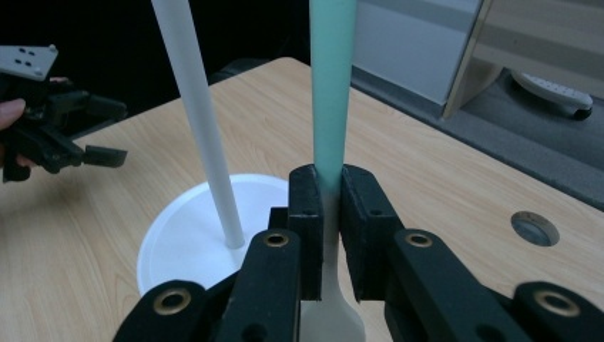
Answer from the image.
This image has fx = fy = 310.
Tell me the distance from the viewpoint to the spot at column 241, row 240. In cm, please.
=> Along the camera's viewing axis, the spot at column 241, row 240 is 33.0 centimetres out.
The spot at column 241, row 240 from the spot at column 184, row 268, distance (cm)?
=> distance from the spot at column 241, row 240 to the spot at column 184, row 268 is roughly 6.4 centimetres
For this image, determine the depth of the spot at column 50, row 257. In cm, please.
=> Seen from the camera, the spot at column 50, row 257 lies at a depth of 33.9 centimetres.
What distance separates the spot at column 200, row 77 from the spot at column 504, row 136 (cm)?
=> As the crow flies, the spot at column 200, row 77 to the spot at column 504, row 136 is 168.6 centimetres.
Can you tell how far the spot at column 504, row 136 is from the camera (cm)?
=> The photo places the spot at column 504, row 136 at a depth of 150.4 centimetres.
From this vantage point, how far off is the spot at column 267, row 241 (cm)?
=> From where the picture was taken, the spot at column 267, row 241 is about 7.0 centimetres away.
what is distance between the spot at column 77, row 281 and the spot at column 267, row 241
In cm, please.
=> The distance separating the spot at column 77, row 281 and the spot at column 267, row 241 is roughly 34.9 centimetres.
In this picture, how far from the camera is the spot at column 184, row 268 (cm)?
=> Looking through the camera, the spot at column 184, row 268 is about 31.8 centimetres away.
